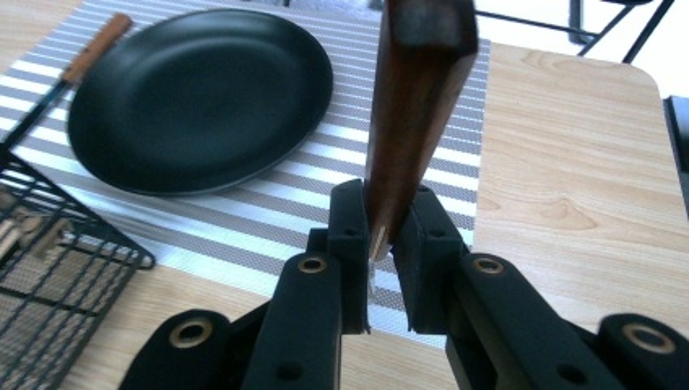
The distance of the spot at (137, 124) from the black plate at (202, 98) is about 2.2 inches.
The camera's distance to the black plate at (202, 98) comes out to 12.1 inches.
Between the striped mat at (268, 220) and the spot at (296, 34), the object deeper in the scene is the spot at (296, 34).
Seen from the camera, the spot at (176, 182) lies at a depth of 9.9 inches.
